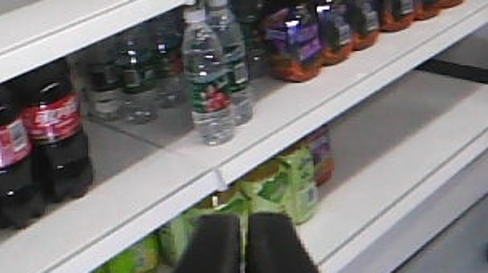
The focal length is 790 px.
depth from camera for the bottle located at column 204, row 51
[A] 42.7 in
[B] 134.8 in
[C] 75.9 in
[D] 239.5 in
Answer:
[A]
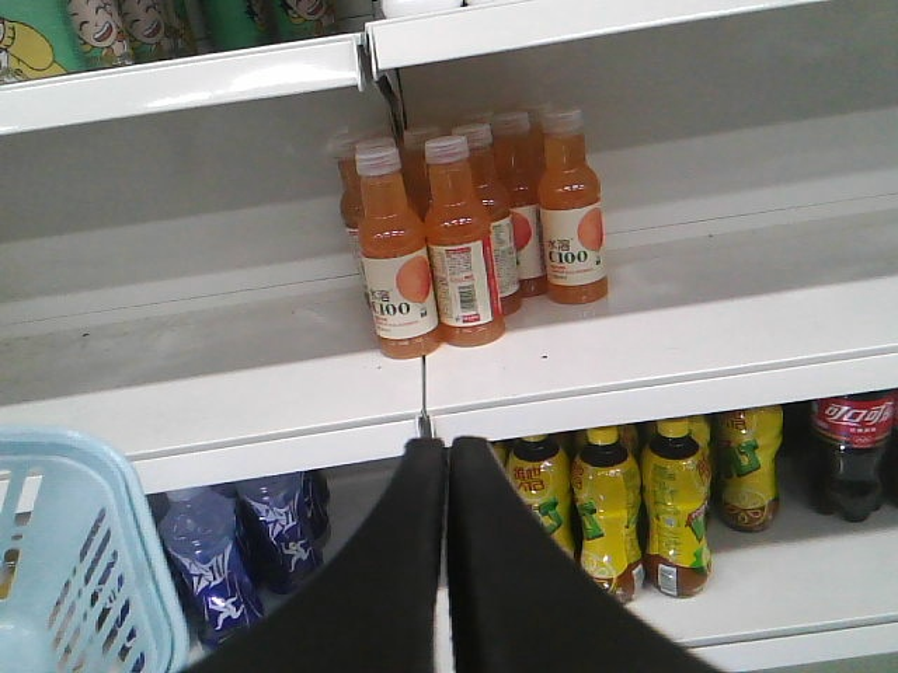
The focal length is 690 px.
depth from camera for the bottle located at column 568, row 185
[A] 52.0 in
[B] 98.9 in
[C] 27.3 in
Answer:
[C]
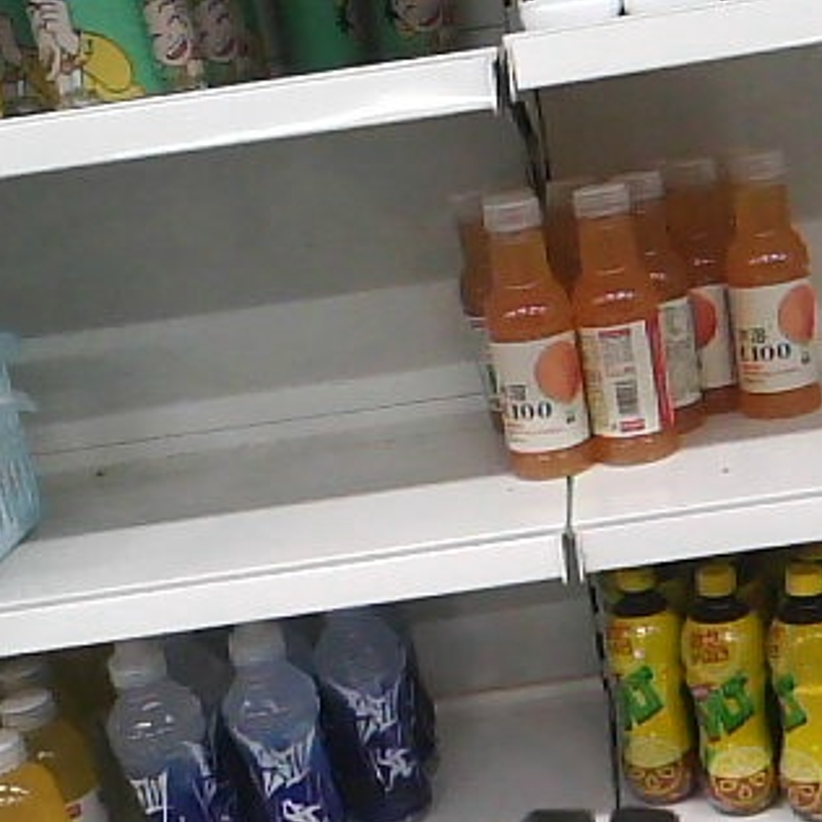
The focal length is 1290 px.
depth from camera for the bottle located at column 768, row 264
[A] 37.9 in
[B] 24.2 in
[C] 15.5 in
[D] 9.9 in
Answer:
[A]
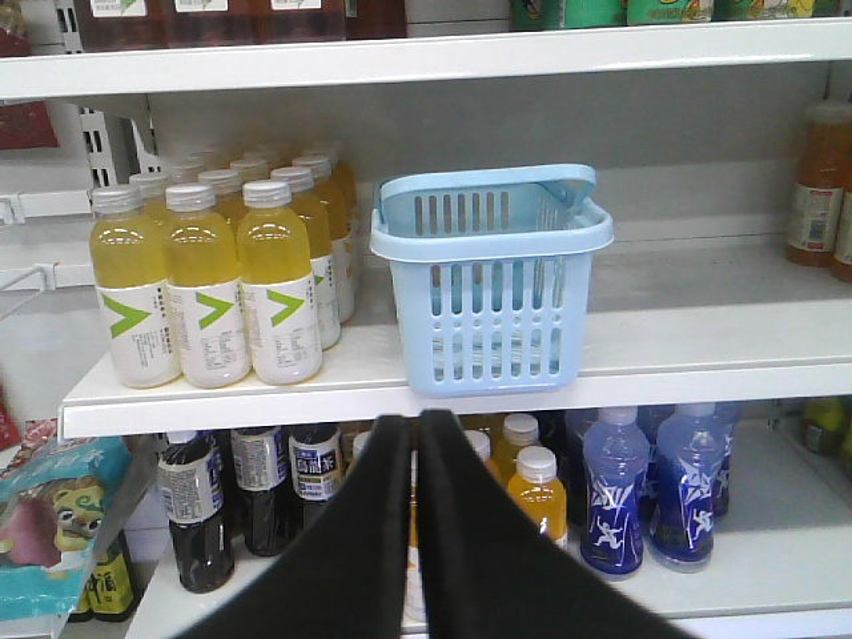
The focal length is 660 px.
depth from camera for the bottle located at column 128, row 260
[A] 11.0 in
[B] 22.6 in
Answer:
[B]
